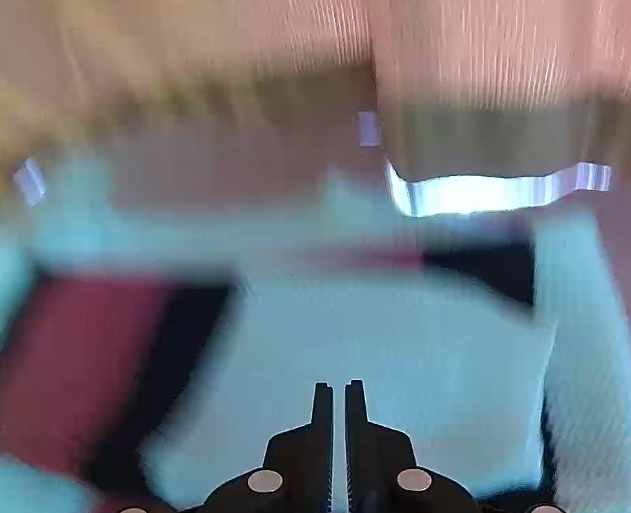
How much distance separates the camera from the surface at [237, 39] in mm?
=> 284 millimetres.
Let me know the depth of the surface at [127, 253]. Use mm.
=> 288 millimetres.
At what distance from the camera does the surface at [527, 282] appear in mm?
=> 186 millimetres.
Depth of the surface at [526, 460] from the viewer in mm?
=> 134 millimetres.
Order the surface at [244, 181] and the surface at [535, 34] by distance to the camera: which is closest?
=> The surface at [535, 34].
